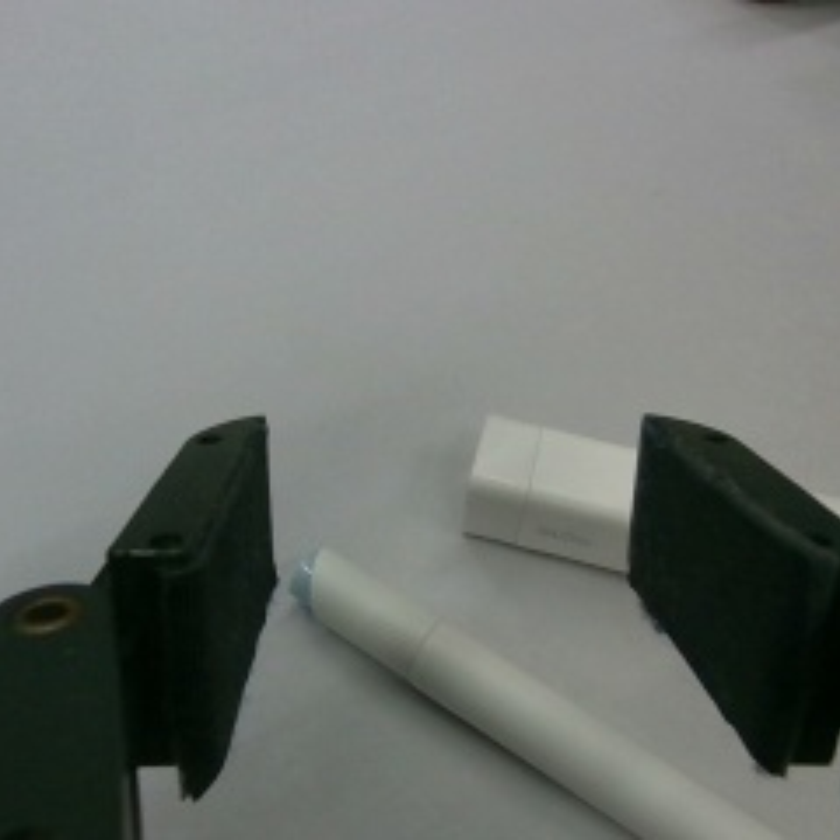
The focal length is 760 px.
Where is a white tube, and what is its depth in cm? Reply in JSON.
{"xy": [624, 782], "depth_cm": 12.4}
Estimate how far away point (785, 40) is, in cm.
31.3
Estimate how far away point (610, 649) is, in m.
0.149
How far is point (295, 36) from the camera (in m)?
0.297
